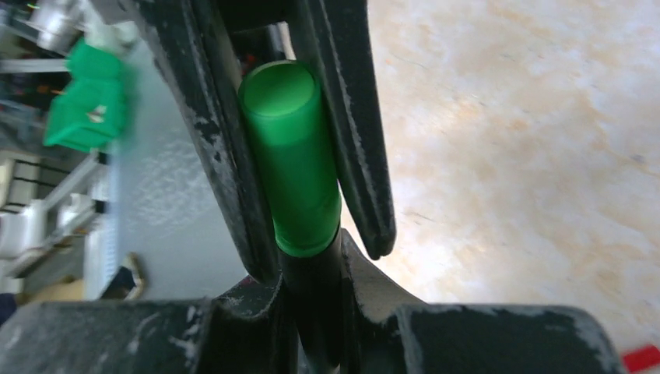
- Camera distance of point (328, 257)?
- 8.9 cm from the camera.
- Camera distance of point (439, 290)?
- 30.3 cm from the camera.
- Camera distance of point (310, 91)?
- 5.9 cm from the camera.
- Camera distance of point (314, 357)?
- 11.1 cm from the camera.
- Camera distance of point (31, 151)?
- 312.9 cm from the camera.
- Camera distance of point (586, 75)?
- 27.4 cm from the camera.
